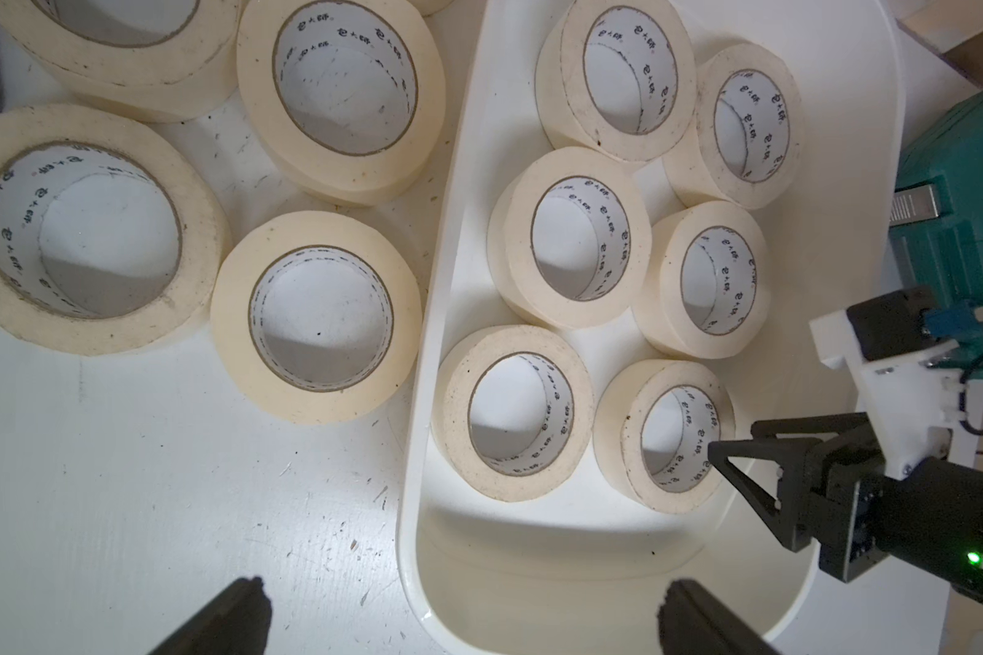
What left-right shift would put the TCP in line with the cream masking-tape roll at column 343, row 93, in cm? Left 8.0cm.
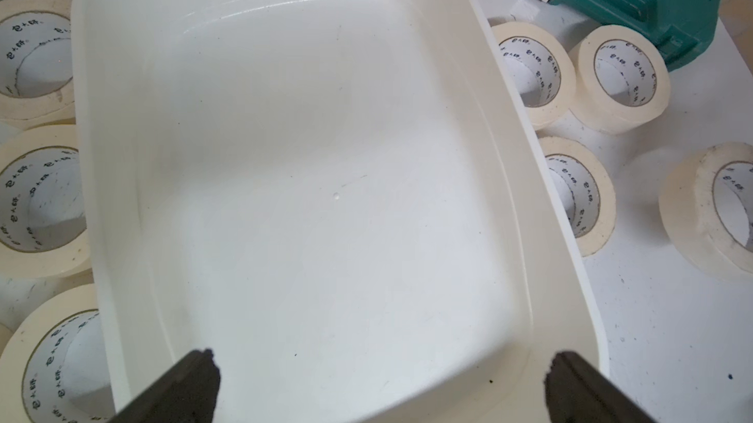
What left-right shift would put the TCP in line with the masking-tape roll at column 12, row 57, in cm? Left 34.3cm.
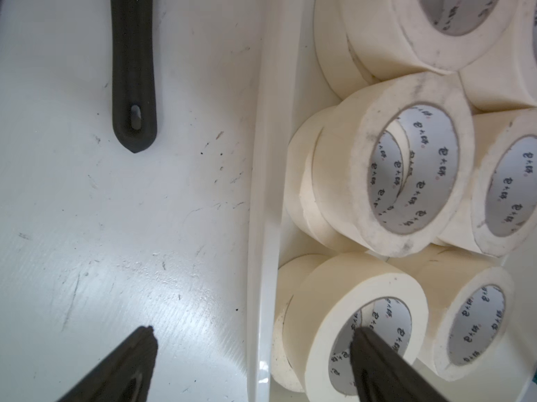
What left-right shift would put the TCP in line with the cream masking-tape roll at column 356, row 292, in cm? Right 6.9cm.
